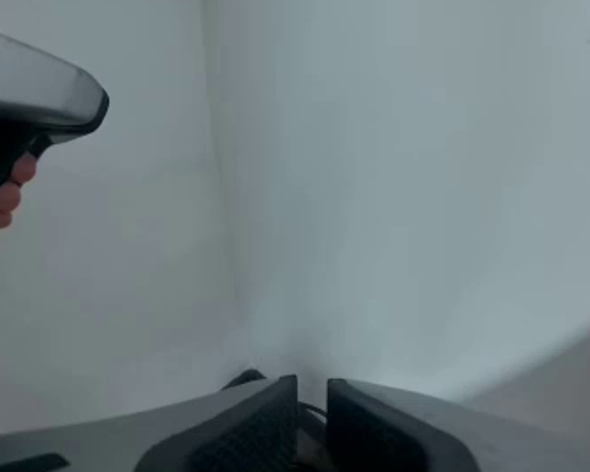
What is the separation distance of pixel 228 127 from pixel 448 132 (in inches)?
10.86

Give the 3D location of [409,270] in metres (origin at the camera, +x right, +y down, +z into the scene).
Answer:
(0.105, 0.031, 0.229)

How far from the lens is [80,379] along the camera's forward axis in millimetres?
315

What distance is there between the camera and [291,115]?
261mm

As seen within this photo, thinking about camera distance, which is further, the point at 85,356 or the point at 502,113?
the point at 85,356

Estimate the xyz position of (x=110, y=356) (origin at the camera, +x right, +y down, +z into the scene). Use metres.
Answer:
(-0.288, 0.185, 0.346)

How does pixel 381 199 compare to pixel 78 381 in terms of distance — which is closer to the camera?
pixel 381 199

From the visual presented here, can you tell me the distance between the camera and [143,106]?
0.302 metres

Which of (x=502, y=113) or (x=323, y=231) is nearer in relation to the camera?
(x=502, y=113)

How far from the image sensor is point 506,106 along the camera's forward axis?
0.134m

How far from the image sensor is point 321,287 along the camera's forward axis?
0.324 meters

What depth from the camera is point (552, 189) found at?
130 mm

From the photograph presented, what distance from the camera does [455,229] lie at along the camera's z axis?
18.8 cm

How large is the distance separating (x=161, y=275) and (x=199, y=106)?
0.256m

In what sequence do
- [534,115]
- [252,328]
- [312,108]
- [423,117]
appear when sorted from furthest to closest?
[252,328], [312,108], [423,117], [534,115]

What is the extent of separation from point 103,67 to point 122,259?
249mm

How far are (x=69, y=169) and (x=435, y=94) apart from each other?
385 millimetres

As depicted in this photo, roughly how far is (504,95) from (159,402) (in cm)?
62.9

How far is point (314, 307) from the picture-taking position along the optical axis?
346 millimetres

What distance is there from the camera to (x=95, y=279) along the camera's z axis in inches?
12.44

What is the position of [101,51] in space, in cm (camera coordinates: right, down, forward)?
(-23.4, -22.1, 24.4)

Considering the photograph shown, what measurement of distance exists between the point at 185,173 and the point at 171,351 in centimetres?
30.1

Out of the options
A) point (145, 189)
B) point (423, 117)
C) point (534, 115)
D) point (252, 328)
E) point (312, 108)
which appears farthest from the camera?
point (252, 328)
